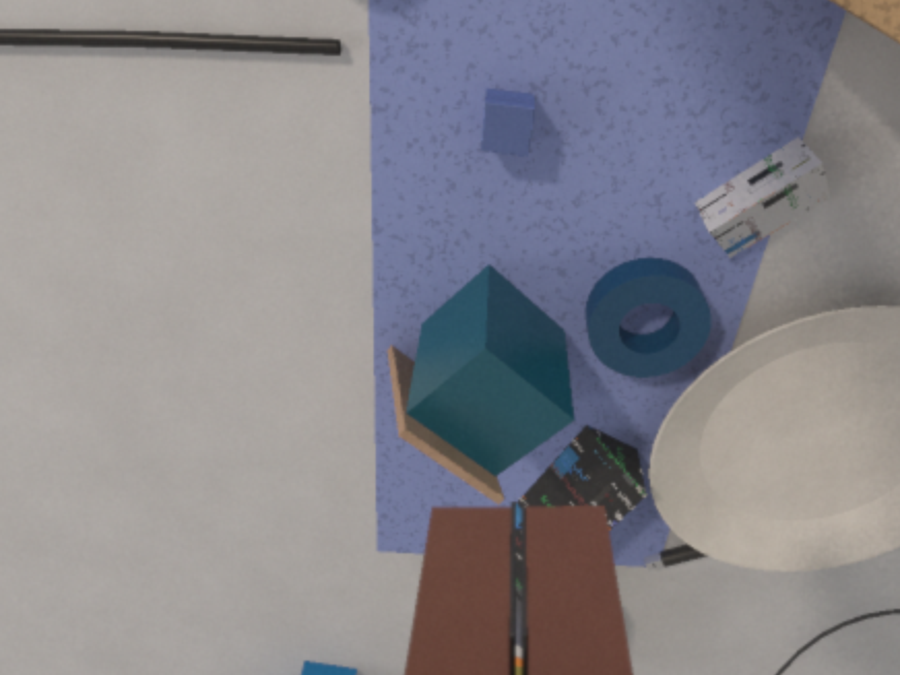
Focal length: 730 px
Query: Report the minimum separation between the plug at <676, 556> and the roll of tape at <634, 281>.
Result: around 16.5 cm
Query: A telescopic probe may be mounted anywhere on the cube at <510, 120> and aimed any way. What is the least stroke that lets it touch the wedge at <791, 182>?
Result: around 8.9 cm
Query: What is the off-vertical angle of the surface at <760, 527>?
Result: around 67 degrees
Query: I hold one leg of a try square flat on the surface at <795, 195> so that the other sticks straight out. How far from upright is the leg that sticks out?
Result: around 40 degrees
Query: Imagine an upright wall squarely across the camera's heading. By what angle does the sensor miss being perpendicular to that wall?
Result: around 35 degrees
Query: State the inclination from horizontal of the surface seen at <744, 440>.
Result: around 0 degrees
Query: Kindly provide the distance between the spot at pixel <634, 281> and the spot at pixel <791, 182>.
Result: around 8.6 cm
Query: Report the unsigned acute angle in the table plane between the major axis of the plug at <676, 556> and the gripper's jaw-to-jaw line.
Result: around 22 degrees
